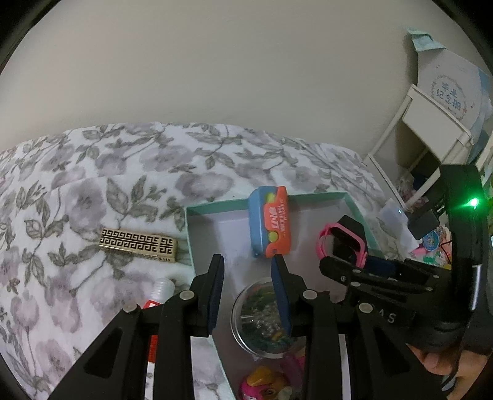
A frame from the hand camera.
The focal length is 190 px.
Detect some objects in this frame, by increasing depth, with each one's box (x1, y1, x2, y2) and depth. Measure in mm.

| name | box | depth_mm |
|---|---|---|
| round clear container | [231, 277, 304, 359] | 126 |
| gold patterned rectangular box | [99, 228, 177, 262] | 154 |
| blue and orange box | [248, 186, 291, 258] | 176 |
| green rimmed storage box | [185, 192, 382, 395] | 197 |

